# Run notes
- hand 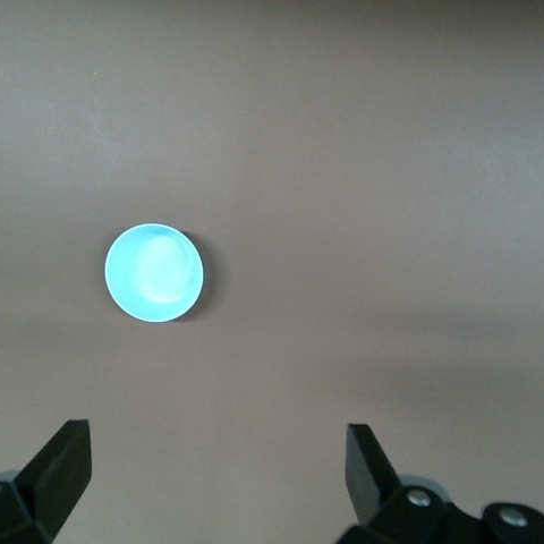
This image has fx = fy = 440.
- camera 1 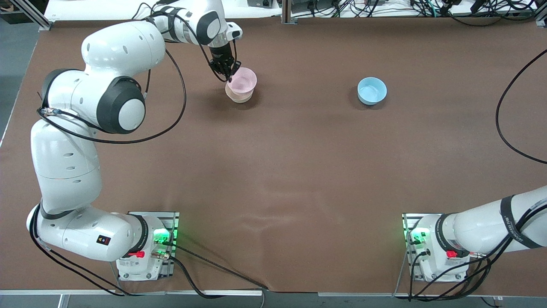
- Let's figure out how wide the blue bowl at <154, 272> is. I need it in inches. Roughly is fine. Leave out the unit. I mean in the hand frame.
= 5
